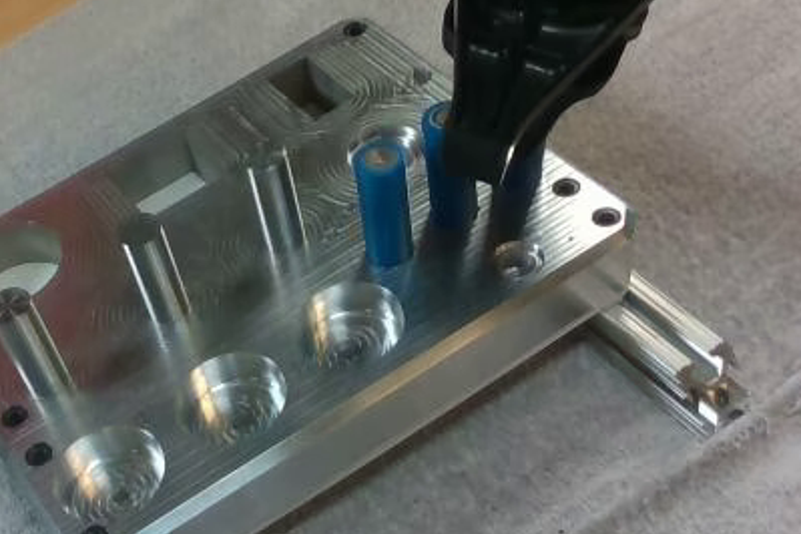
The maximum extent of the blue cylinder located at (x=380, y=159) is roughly five centimetres.
